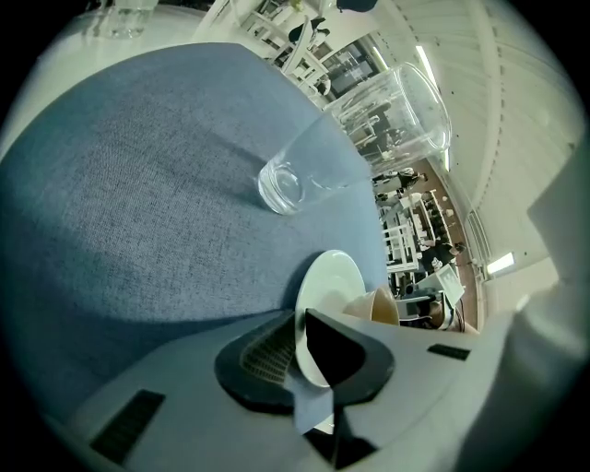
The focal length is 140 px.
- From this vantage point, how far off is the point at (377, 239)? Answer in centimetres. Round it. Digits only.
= 36
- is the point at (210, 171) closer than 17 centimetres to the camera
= yes
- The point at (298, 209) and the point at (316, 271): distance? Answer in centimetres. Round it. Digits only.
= 6
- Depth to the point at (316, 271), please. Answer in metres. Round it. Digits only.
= 0.14
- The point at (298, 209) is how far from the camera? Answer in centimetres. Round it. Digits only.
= 13
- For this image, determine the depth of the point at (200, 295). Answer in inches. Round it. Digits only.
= 3
